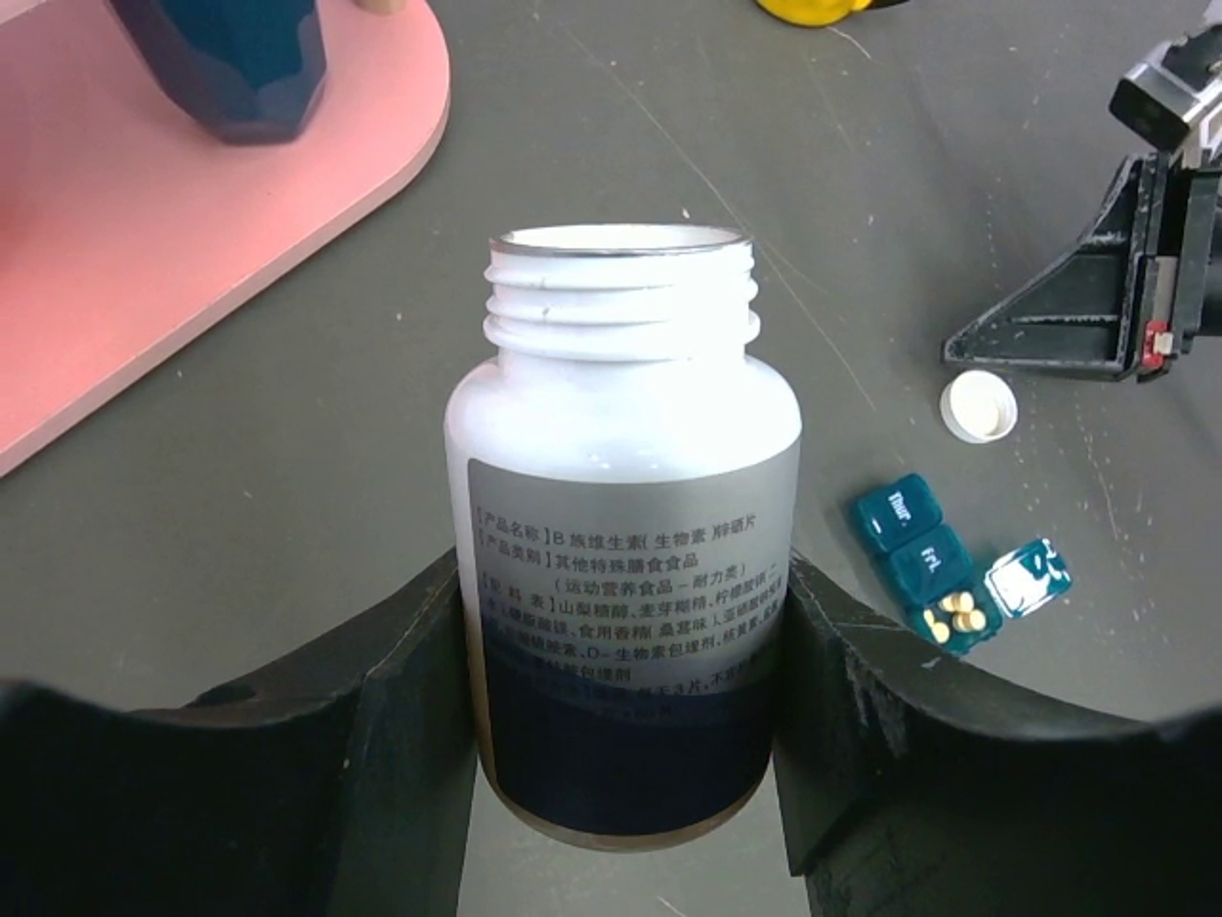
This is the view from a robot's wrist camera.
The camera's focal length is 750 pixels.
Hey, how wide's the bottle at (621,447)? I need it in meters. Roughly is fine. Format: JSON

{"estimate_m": 0.05}

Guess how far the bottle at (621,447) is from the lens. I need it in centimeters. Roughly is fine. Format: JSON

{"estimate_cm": 9}

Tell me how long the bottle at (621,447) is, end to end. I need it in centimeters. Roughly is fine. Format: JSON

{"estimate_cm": 9}

